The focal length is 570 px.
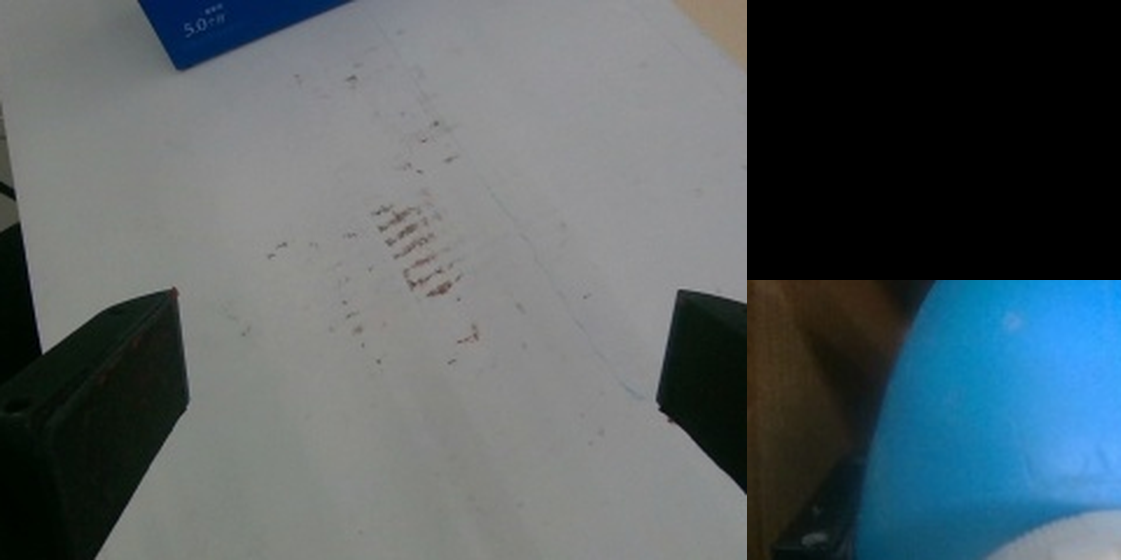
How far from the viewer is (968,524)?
0.071 metres

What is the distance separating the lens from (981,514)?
7.1cm

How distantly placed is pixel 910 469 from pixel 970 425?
0.010 meters

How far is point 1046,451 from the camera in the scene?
7.0 centimetres

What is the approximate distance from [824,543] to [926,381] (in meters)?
0.026

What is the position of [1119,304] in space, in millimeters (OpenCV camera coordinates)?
(24, -15, 73)

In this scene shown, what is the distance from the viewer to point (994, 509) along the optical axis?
0.070 meters

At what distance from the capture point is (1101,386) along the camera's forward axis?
70 mm

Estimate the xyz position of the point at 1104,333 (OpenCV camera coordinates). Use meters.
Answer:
(0.022, -0.011, 0.072)

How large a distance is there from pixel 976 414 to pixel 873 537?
2.2cm

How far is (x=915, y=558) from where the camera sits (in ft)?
0.244

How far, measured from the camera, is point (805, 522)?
0.085 metres

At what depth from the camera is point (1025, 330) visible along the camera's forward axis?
7.3 centimetres

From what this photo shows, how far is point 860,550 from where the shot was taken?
81 mm

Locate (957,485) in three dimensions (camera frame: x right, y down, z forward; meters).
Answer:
(0.003, 0.008, 0.073)
